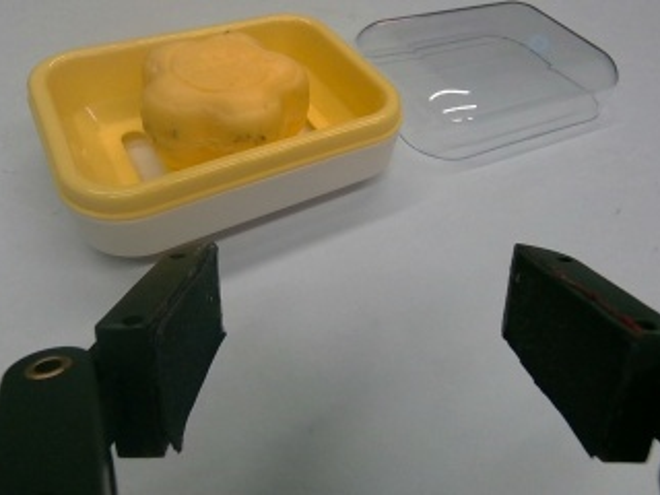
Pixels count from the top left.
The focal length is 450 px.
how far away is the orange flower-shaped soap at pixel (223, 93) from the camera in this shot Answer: 6.0 inches
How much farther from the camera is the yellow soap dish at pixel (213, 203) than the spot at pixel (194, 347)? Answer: 2.6 inches
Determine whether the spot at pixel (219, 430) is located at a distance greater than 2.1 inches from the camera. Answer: yes
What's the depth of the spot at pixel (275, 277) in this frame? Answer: 6.4 inches
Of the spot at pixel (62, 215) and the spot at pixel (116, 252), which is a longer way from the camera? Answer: the spot at pixel (62, 215)
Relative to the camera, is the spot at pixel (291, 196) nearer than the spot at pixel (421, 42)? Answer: yes
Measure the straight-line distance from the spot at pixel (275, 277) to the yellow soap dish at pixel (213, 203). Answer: 1.4 inches
